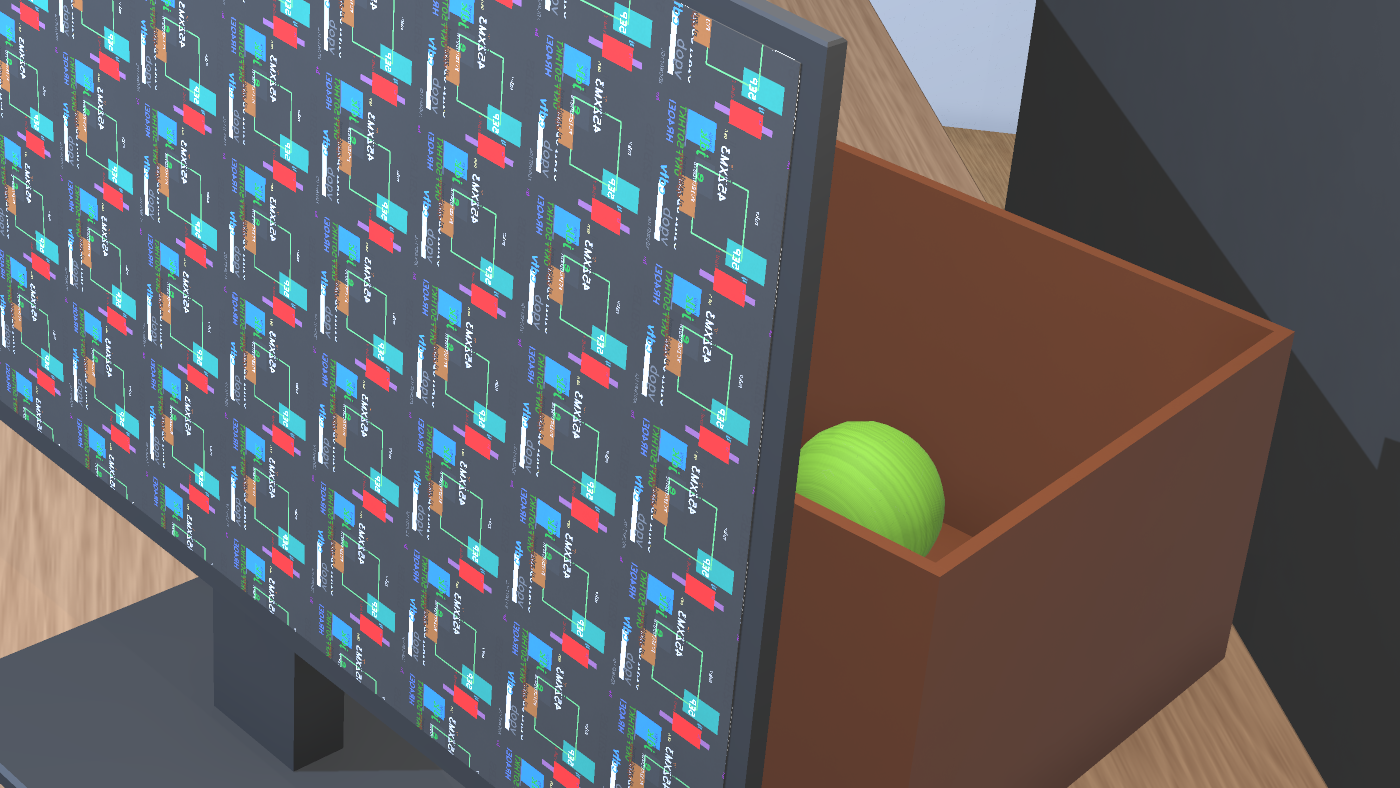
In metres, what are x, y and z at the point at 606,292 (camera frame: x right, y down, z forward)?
(-0.029, -0.031, 0.879)

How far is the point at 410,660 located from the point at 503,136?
229 millimetres

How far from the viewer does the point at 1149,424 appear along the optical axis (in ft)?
3.668

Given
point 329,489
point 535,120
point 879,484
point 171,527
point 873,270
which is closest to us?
point 535,120

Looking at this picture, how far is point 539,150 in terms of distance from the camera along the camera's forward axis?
2.894 feet

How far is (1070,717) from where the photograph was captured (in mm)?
1163

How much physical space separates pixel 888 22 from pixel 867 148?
7.120 ft

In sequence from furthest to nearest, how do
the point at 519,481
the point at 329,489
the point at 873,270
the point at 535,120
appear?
the point at 873,270 > the point at 329,489 > the point at 519,481 > the point at 535,120

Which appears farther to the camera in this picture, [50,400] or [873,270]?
[873,270]

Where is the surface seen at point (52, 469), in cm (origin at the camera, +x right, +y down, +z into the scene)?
(-30.5, 3.6, 133.6)

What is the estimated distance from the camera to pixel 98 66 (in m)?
1.065

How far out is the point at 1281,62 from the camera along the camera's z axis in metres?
1.836

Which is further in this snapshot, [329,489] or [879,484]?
[879,484]

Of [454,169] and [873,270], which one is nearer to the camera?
[454,169]

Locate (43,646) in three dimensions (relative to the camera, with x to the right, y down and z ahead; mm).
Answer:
(-278, 107, 1201)

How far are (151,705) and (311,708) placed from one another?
0.081m

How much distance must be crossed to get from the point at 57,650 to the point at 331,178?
0.326 meters

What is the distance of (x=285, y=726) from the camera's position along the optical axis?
113.6cm

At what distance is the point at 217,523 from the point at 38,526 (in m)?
0.221

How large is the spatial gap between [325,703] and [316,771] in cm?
2.9

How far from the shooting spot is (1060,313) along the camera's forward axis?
1262mm

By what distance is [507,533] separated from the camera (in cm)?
96.0

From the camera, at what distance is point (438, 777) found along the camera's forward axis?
114.7 centimetres
